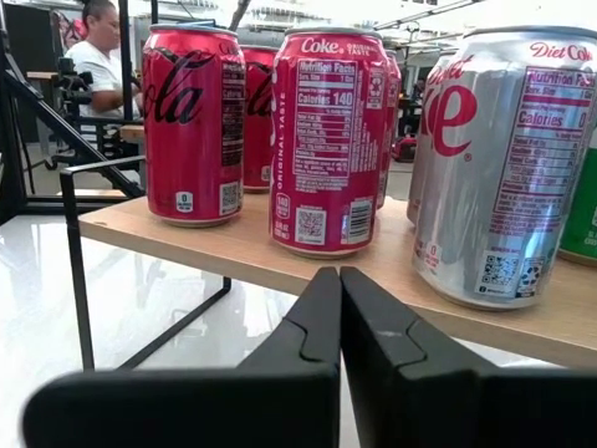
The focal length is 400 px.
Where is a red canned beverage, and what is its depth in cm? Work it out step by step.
Position in the image: (193, 82)
Opposite edges: (194, 26), (194, 225)
Size in pixels = 225 - 26 = 199 px
True size ≈ 12.0 cm
Depth = focal length × true size / size in pixels = 400 × 12.0 / 199 = 24.1 cm
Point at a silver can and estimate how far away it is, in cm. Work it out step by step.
Position in the image: (521, 81)
Opposite edges: (466, 303), (535, 27)
Size in pixels = √((535 - 466)² + (303 - 27)²) = 284 px
True size ≈ 11.7 cm
Depth = focal length × true size / size in pixels = 400 × 11.7 / 284 = 16.5 cm
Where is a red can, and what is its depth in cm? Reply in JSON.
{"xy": [259, 55], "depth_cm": 32.6}
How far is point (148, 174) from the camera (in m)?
0.27
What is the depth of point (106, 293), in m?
0.47
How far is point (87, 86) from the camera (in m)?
2.04
